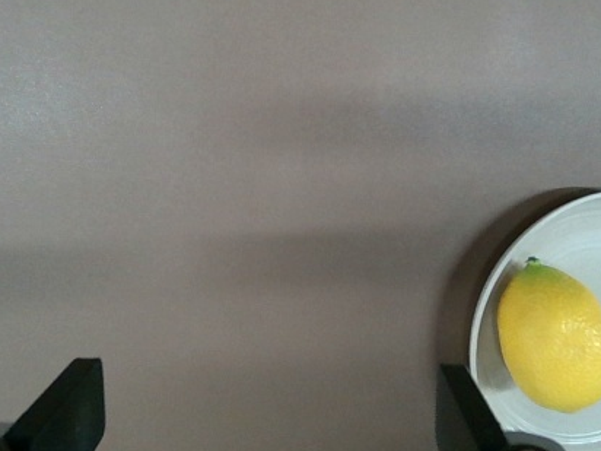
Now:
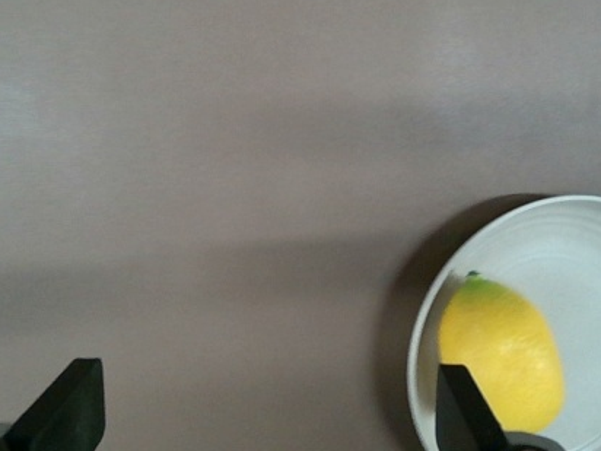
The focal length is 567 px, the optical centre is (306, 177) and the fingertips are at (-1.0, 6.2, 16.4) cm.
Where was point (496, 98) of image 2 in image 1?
[557, 97]
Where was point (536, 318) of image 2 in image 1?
[592, 302]
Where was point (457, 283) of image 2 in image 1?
[515, 268]
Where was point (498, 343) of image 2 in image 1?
[558, 323]
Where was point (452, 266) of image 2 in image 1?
[513, 251]
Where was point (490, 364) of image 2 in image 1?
[551, 342]
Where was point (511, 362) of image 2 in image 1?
[570, 340]
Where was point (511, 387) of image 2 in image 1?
[570, 363]
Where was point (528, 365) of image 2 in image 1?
[586, 343]
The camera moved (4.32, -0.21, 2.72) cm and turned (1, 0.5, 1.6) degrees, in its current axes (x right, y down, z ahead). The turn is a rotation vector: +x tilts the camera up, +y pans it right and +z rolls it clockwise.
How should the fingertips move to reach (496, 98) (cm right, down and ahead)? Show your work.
In image 1: (557, 97)
Lens distortion: small
Without the rotation = (557, 97) rotated by (-1, -0.5, -1.6) degrees = (548, 100)
Parallax in x = 548 - 496 = 52 px
Pixels from centre = 548 - 306 = 242 px
Depth = (focal length × move right - pixels from centre × move ahead) / parallax = (567 × 4.32 - 242 × 2.72) / 52 = (2449.44 - 658.24) / 52 = 1791.2 / 52 = 34.4 cm
Right of the camera = (x - centre x) × depth / focal length = (496 - 306) × 34.4 / 567 = 11.5 cm
Down from the camera = (y - centre y) × depth / focal length = (98 - 177) × 34.4 / 567 = -4.8 cm
Offset = (right, down, depth) - fingertips = (11.5, -4.8, 34.4) - (-1.0, 6.2, 16.4) = (12.5, -11.0, 18.0) cm
Would closing now pinch that exact spot? no
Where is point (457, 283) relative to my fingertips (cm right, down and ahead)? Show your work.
In image 1: (515, 268)
Lens distortion: small
Without the rotation = (515, 268) rotated by (-1, -0.5, -1.6) degrees = (513, 272)
Parallax in x = 513 - 457 = 56 px
Pixels from centre = 513 - 306 = 207 px
Depth = (focal length × move right - pixels from centre × move ahead) / parallax = (567 × 4.32 - 207 × 2.72) / 56 = (2449.44 - 563.04) / 56 = 1886.4 / 56 = 33.7 cm
Right of the camera = (x - centre x) × depth / focal length = (457 - 306) × 33.7 / 567 = 9.0 cm
Down from the camera = (y - centre y) × depth / focal length = (283 - 177) × 33.7 / 567 = 6.3 cm
Offset = (right, down, depth) - fingertips = (9.0, 6.3, 33.7) - (-1.0, 6.2, 16.4) = (10.0, 0.1, 17.3) cm
Would closing now pinch that exact spot? no
